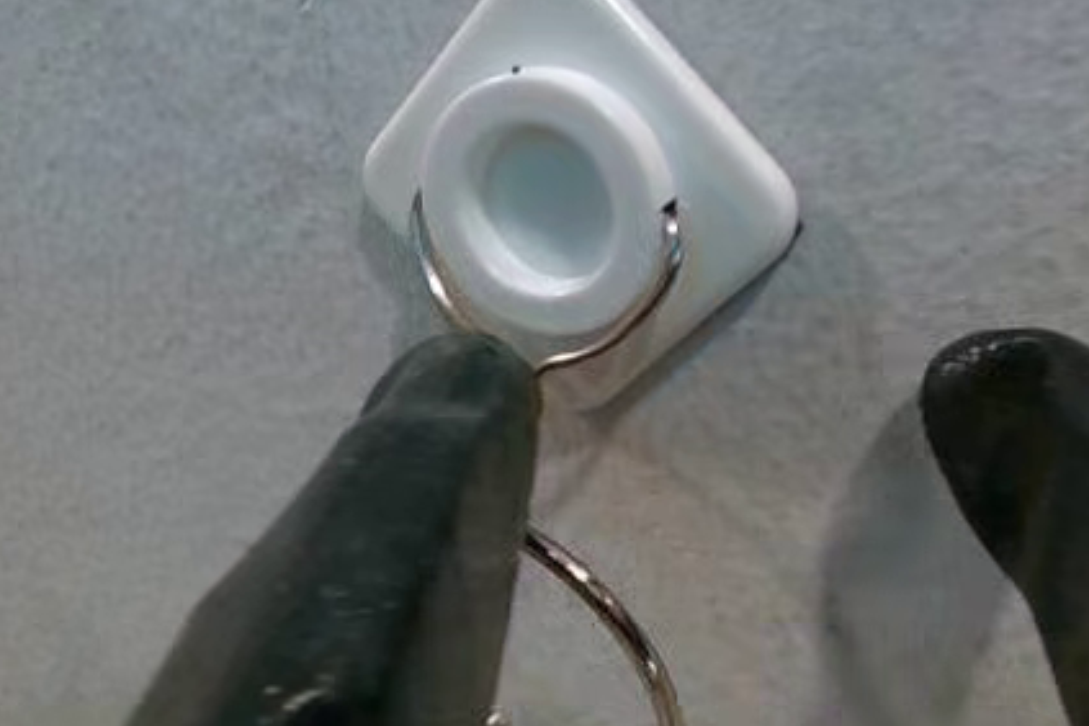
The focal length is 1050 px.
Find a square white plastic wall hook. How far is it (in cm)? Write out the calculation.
Location: (549, 140)
Edges: (445, 43), (696, 323)
Span in the image = sqrt((696 - 445)^2 + (323 - 43)^2) = 376 px
Actual span: about 4.1 cm
Depth = focal length * actual span / span in the image = 1050 * 4.1 / 376 = 11.4 cm
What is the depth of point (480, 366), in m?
0.100
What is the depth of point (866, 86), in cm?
10.1
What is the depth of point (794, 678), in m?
0.132
